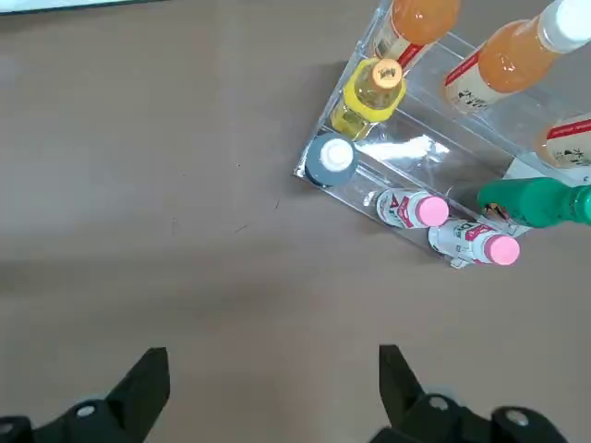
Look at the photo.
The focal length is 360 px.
For 'the gripper does not have the paler yellow bottle near column 374, row 89 on its ___ side' to be inaccurate in the camera view, which word goes in the blank, left or right?
right
Does nudging the paler yellow bottle near column 374, row 89 on its right side, as the camera sees it, move it closer or farther, relative to the orange bottle near column 520, row 53?
farther
If a pointer landed on the orange bottle near column 520, row 53 when it was meant for the small orange-brown cap near column 386, row 73, which direction would correct it, right or left?
left
If someone looks at a mirrored copy of this photo, which side, right or left, should they search for the small orange-brown cap near column 386, row 73?
left
